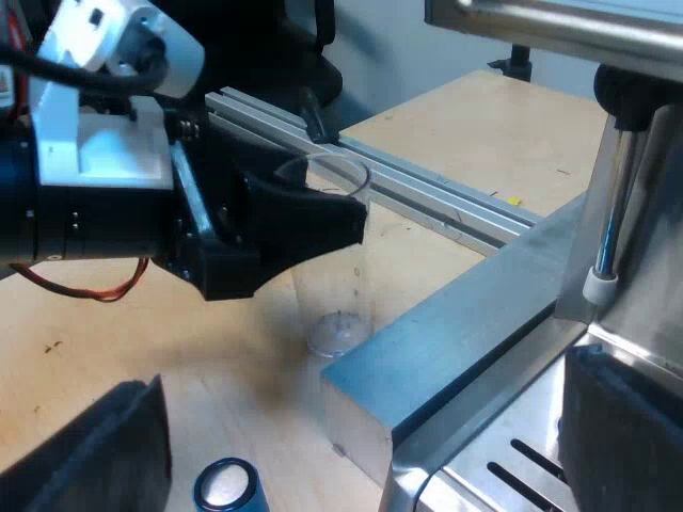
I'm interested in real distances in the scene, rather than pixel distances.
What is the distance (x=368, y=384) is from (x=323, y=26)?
4.167 ft

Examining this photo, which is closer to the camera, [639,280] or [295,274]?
[639,280]

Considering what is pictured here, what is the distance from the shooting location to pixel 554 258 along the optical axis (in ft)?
1.212

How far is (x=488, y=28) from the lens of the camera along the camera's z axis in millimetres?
154

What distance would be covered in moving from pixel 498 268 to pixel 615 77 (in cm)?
14.3

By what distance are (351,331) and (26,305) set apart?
0.240 metres

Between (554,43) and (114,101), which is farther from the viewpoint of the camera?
(114,101)

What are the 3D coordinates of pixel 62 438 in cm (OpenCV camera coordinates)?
(-3.5, 2.1, 8.0)

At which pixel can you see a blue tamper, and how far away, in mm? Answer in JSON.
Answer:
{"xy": [226, 485], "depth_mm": 244}

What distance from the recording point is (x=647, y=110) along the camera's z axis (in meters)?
0.239

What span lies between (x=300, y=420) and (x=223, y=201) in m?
0.141

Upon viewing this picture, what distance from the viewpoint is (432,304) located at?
1.136 feet

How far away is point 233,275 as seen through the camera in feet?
0.831

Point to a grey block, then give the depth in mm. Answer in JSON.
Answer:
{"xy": [459, 331], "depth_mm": 328}

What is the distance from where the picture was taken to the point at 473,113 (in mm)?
648

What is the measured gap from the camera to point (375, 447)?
30.1cm

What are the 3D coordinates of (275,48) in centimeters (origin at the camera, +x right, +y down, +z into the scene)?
(-17.5, -50.9, 152.1)

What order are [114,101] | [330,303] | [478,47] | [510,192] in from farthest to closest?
[478,47]
[510,192]
[330,303]
[114,101]

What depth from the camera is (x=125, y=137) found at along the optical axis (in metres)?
0.267
